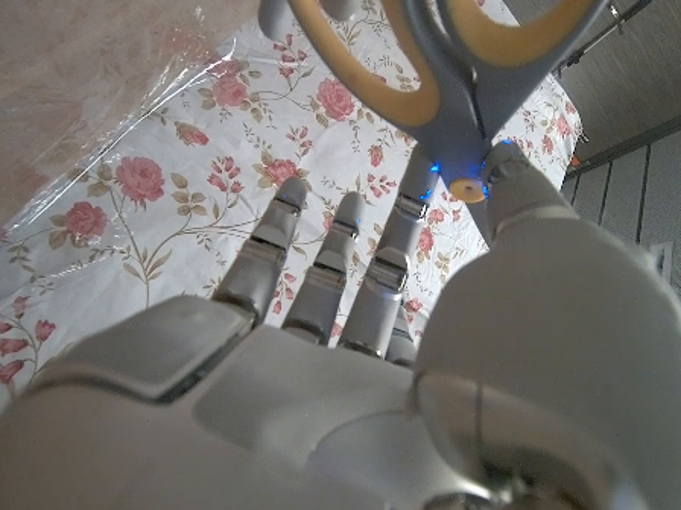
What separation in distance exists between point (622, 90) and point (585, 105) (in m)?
0.181

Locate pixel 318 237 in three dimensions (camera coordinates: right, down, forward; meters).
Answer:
(-0.037, -0.029, 0.647)

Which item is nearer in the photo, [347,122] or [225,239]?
[225,239]

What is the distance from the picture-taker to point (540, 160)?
94.3 cm

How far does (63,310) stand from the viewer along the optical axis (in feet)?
1.630

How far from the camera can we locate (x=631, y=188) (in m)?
1.597

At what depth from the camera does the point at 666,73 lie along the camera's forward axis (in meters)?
1.461

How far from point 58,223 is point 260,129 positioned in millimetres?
318

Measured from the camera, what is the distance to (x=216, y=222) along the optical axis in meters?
0.590

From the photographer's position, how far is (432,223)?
0.756m

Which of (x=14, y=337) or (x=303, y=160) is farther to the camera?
(x=303, y=160)

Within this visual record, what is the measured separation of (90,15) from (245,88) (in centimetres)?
30.0

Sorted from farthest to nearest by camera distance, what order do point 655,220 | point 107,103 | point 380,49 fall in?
point 655,220
point 380,49
point 107,103

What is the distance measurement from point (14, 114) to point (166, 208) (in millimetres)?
207

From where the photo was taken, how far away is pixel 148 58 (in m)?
0.486

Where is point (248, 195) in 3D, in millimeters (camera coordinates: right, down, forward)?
(-153, -94, 614)

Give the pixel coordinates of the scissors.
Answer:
[446, 67]

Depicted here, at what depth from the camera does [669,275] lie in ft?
3.878
